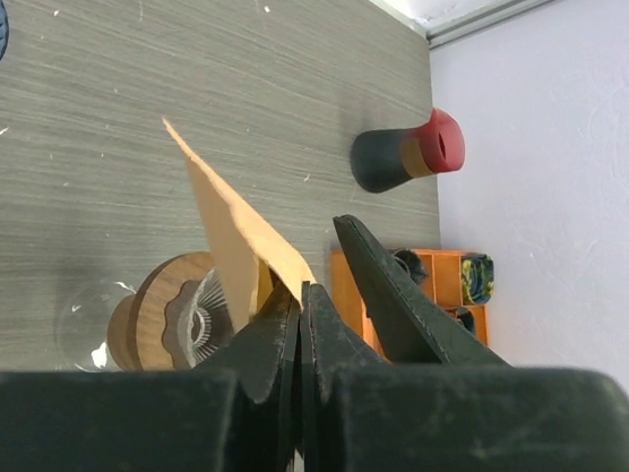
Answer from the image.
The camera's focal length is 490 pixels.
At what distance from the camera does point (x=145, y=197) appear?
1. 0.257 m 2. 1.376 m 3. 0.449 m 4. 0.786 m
3
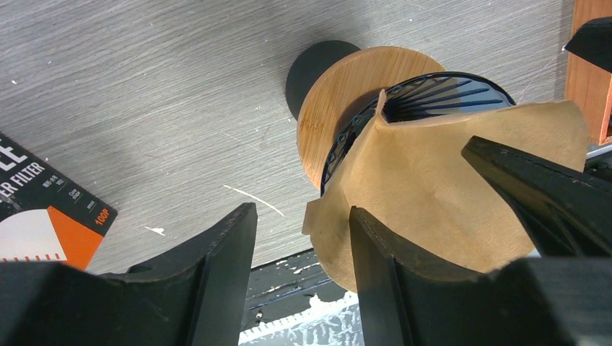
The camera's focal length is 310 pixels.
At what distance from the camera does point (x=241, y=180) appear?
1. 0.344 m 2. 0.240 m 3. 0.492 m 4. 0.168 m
1
